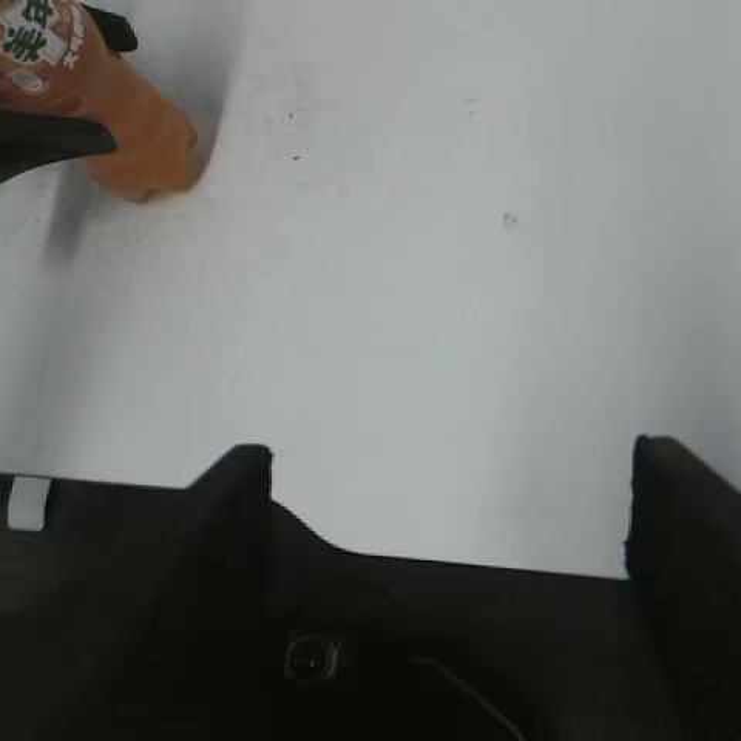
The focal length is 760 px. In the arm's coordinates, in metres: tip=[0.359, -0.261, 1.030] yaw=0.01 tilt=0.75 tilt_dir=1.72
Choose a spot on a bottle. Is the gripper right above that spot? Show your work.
Bottle: at (36, 54)
Spot straight below the gripper: (510, 559)
Error right in the picture ≈ -0.184 m
Error up in the picture ≈ 0.198 m
Picture right, in the arm's axes = (cos(yaw), sin(yaw)) = (cos(0.01), sin(0.01)) = (1.000, 0.010)
Picture up, in the arm's axes = (-sin(yaw), cos(yaw)) = (-0.010, 1.000)
Move = error right × picture right + error up × picture up = -0.184 × (1.000, 0.010) + 0.198 × (-0.010, 1.000) = (-0.186, 0.196) m
Goal = tip + move = (0.359, -0.261) + (-0.186, 0.196) = (0.173, -0.065) m
Length of the move = √((-0.186)² + 0.196²) = 0.270 m
Lined up (within 0.02 m)? 0.270 ≥ 0.02, so no
